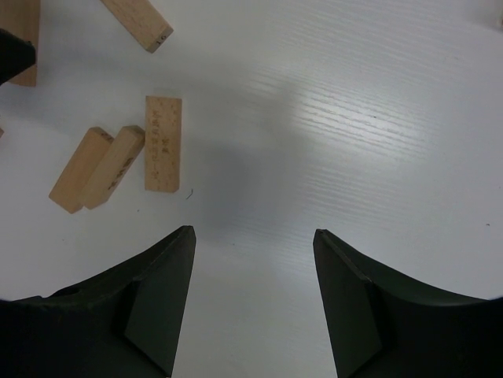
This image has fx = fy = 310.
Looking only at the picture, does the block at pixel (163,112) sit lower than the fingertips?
No.
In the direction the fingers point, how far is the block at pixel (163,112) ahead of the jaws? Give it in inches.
Close to 4.7 in.
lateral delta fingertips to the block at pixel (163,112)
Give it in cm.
About 6.8 cm to the left.
